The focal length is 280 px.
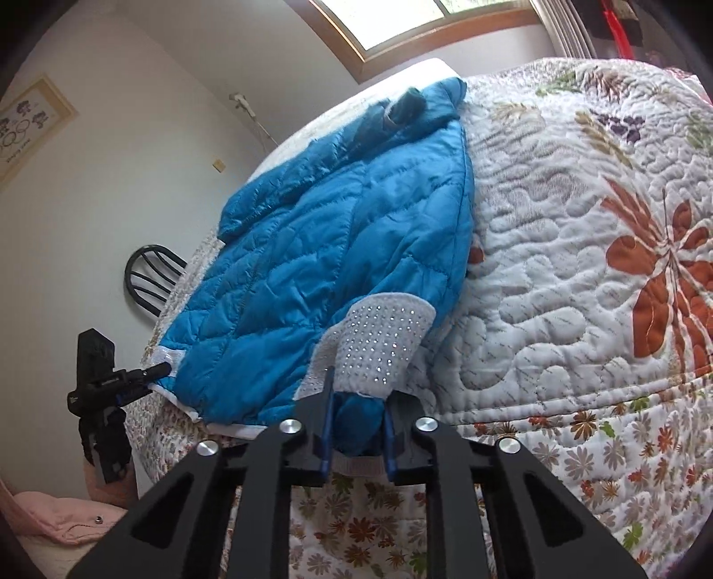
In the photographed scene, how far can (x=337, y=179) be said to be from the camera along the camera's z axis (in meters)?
0.285

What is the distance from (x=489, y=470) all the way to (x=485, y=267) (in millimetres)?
114

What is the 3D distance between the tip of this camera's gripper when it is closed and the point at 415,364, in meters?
0.032

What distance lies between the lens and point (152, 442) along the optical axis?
284mm

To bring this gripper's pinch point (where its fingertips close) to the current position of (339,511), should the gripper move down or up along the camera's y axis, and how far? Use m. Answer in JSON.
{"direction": "down", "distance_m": 0.068}

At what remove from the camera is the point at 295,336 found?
0.177 metres

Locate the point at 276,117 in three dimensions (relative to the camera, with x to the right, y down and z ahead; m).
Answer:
(-0.600, -1.415, 1.663)

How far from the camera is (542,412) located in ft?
0.293

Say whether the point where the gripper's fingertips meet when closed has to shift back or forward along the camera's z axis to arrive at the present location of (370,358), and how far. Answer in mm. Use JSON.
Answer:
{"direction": "back", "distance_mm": 30}

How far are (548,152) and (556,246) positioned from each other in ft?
0.322

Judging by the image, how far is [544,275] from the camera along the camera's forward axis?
119mm

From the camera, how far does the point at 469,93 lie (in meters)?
0.320

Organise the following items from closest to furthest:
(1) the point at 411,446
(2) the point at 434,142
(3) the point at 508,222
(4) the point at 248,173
(1) the point at 411,446
(3) the point at 508,222
(2) the point at 434,142
(4) the point at 248,173

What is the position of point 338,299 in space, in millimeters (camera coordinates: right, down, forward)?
(-11, -3, 171)

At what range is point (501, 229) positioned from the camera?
0.496 feet

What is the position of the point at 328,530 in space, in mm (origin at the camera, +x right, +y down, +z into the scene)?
(-14, 116, 104)

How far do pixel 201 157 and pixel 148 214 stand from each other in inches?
23.66

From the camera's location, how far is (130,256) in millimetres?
1051

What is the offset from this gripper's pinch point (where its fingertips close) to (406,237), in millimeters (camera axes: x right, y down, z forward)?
(26, -72, 12)

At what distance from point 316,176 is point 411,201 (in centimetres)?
21.7

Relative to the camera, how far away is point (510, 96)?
0.800ft

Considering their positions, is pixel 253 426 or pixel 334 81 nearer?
pixel 253 426

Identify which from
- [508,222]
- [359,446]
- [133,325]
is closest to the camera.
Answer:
[359,446]

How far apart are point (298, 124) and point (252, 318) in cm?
205.9

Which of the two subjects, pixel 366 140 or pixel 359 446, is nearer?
pixel 359 446

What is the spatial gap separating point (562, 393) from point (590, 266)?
70 mm
